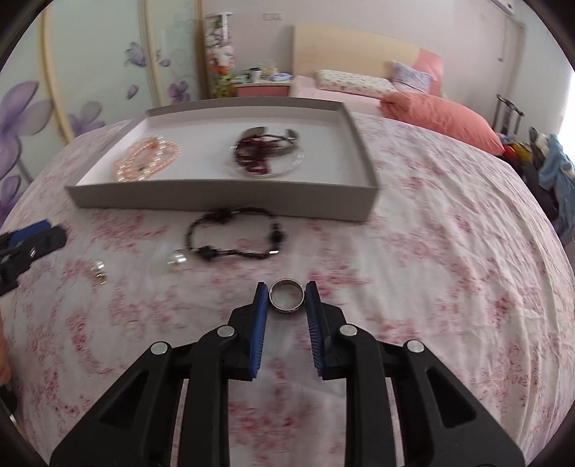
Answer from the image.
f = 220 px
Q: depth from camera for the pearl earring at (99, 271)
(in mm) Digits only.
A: 127
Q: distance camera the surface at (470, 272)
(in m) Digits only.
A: 0.135
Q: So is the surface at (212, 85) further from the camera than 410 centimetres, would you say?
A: No.
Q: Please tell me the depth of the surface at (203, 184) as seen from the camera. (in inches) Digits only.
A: 5.7
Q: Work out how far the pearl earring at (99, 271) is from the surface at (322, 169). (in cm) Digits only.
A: 22.2
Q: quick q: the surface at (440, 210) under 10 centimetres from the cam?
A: No.
